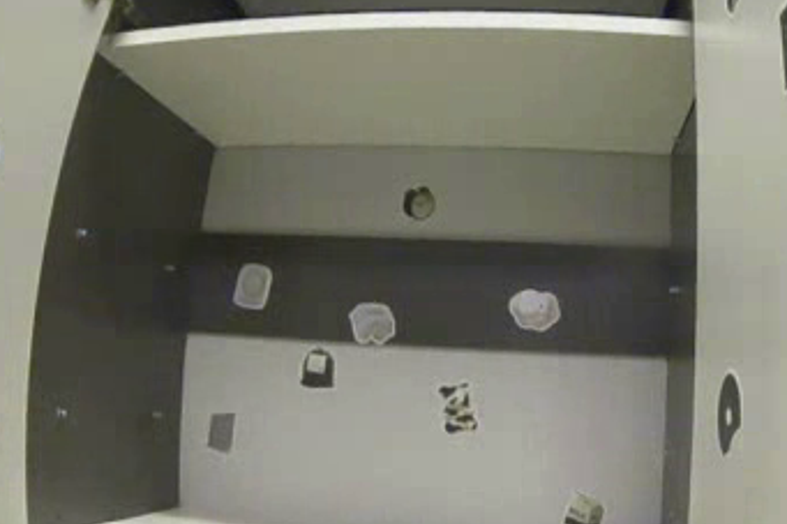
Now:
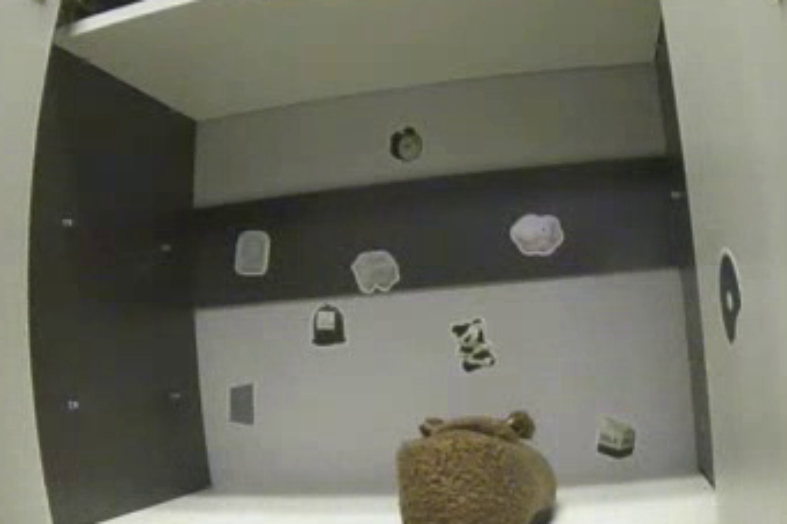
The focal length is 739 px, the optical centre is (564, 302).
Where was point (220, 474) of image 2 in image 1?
[189, 497]
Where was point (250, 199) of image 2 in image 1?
[258, 233]
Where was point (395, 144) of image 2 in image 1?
[409, 201]
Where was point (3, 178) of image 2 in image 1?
[30, 182]
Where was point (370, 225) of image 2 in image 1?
[373, 276]
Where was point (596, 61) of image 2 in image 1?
[616, 147]
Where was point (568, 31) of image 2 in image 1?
[597, 116]
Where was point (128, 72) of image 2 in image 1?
[161, 90]
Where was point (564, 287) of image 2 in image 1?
[553, 363]
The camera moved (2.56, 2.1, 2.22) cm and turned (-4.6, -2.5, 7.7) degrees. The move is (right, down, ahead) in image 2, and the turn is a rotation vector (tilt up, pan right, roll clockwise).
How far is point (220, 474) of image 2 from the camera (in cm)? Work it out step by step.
Same point in image 1: (189, 497)
Lens distortion: too large to triangulate
Depth by eye ~ 72.1 cm
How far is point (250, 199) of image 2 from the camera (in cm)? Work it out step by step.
Same point in image 1: (258, 233)
Lens distortion: too large to triangulate
Depth by eye ~ 74.2 cm
